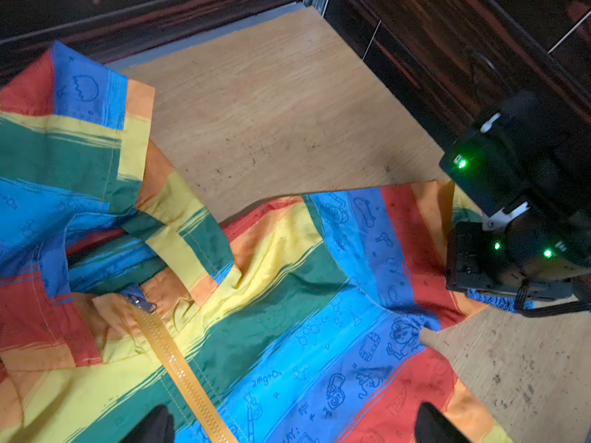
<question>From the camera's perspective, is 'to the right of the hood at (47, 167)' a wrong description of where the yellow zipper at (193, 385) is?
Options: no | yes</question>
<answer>no</answer>
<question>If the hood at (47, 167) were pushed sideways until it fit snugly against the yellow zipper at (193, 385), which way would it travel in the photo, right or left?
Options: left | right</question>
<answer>right</answer>
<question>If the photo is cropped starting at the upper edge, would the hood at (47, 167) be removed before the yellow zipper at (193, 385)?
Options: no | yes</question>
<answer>yes</answer>
